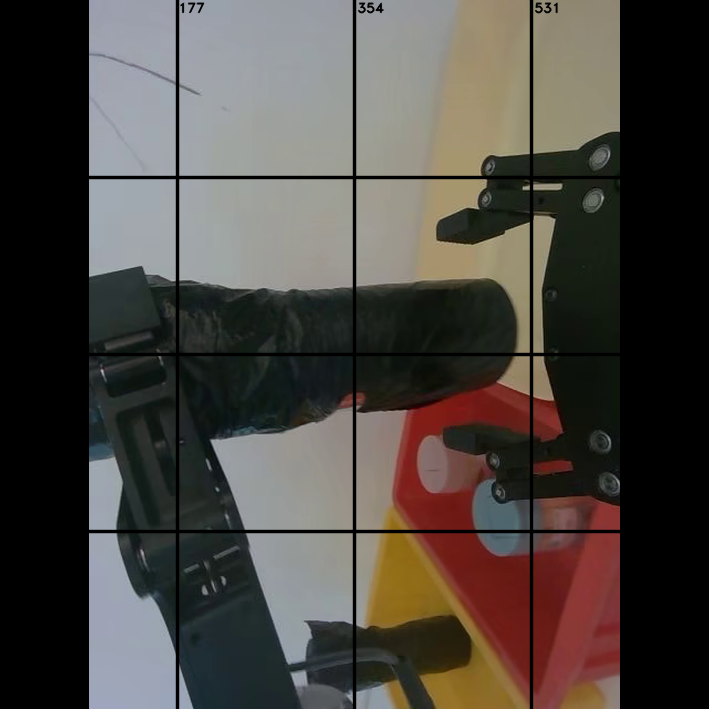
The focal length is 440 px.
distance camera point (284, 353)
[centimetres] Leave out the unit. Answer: 13.4
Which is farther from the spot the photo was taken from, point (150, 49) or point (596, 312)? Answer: point (150, 49)
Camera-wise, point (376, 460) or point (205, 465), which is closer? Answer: point (205, 465)
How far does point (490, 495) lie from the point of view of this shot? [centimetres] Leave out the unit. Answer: 28.5
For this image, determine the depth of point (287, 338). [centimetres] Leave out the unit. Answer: 13.5
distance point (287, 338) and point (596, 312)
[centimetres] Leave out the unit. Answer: 8.4
